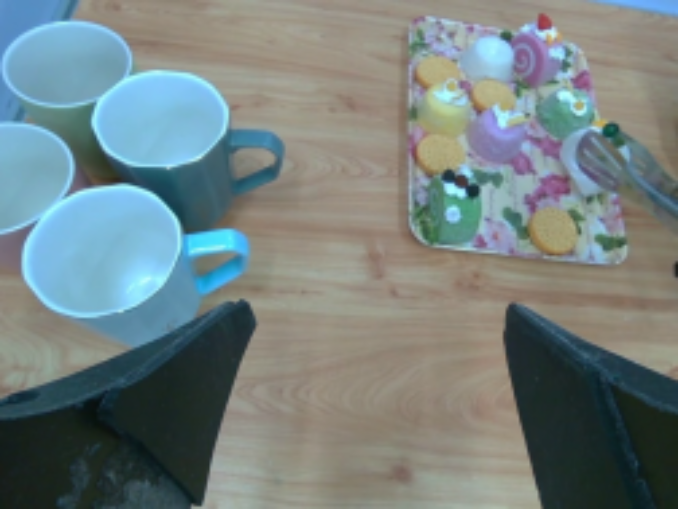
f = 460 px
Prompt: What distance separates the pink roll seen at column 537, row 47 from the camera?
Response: Its depth is about 48.7 cm.

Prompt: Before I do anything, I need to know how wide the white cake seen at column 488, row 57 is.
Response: Close to 5.6 cm.

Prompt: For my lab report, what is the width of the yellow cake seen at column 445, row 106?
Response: Roughly 5.3 cm.

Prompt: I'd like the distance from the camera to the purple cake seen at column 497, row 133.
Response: It's about 44.3 cm away.

